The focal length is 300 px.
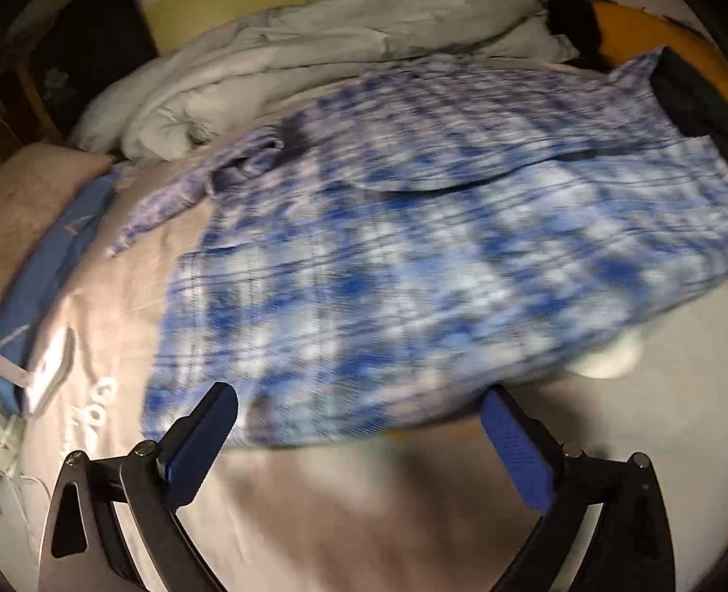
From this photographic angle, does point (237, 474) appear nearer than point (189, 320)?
Yes

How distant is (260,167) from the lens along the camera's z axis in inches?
12.29

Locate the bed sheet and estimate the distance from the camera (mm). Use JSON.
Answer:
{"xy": [333, 518], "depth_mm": 97}

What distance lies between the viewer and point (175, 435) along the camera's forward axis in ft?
0.23

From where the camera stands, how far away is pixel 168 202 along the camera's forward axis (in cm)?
31.7

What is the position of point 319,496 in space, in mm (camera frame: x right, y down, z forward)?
(-18, 86, 104)

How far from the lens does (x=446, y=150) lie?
8.96 inches

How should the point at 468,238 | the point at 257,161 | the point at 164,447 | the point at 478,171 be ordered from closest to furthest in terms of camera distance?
the point at 164,447 < the point at 468,238 < the point at 478,171 < the point at 257,161

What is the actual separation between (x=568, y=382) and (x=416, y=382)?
7.1cm

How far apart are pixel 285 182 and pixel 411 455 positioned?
0.27m

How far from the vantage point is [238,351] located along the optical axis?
16.1 centimetres

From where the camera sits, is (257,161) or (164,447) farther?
(257,161)

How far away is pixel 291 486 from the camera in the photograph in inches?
4.29

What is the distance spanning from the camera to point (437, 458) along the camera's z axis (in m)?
0.10

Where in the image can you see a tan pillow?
[26, 196]

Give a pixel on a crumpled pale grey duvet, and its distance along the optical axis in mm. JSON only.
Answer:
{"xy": [309, 63], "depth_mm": 429}

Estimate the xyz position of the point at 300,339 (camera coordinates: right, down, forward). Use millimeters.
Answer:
(-34, 24, 155)

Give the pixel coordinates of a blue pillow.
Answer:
(46, 278)

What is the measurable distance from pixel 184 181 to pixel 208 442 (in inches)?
13.92

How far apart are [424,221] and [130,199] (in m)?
0.67

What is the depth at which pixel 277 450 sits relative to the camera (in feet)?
0.40
